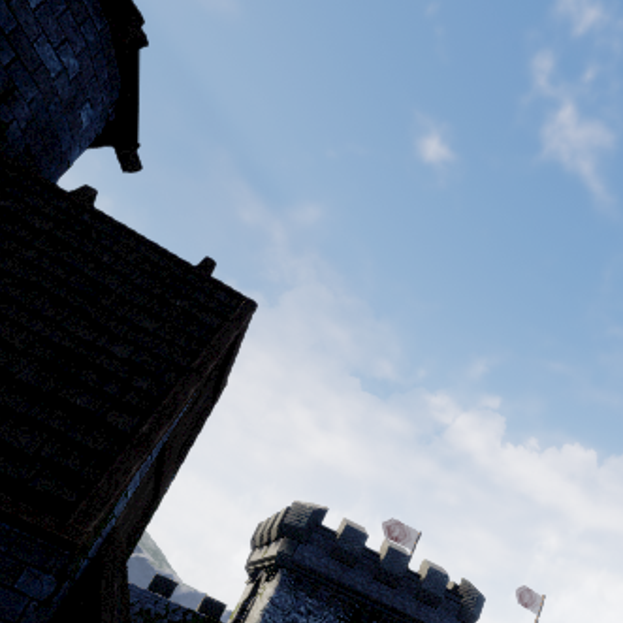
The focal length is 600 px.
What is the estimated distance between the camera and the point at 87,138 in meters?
10.1

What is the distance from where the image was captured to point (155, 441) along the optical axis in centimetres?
499

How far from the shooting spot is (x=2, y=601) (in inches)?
161

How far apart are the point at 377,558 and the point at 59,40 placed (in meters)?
26.9

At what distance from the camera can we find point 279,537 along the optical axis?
3090cm

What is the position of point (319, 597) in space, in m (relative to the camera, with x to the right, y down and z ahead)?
(0.41, 14.37, 28.29)

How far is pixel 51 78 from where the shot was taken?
858 cm

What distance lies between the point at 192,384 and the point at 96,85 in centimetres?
542

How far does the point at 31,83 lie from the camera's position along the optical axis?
27.4 ft

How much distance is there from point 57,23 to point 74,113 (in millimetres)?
1075

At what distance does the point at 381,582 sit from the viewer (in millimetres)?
28714

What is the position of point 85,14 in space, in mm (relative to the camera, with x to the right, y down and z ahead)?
(-2606, -3463, 8837)

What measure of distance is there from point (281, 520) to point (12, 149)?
86.7 ft

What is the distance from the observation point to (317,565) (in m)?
28.5

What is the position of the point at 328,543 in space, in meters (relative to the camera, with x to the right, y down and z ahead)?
(0.93, 11.83, 29.10)

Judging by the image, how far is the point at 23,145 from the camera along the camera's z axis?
28.1 feet

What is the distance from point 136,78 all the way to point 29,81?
1.78 m
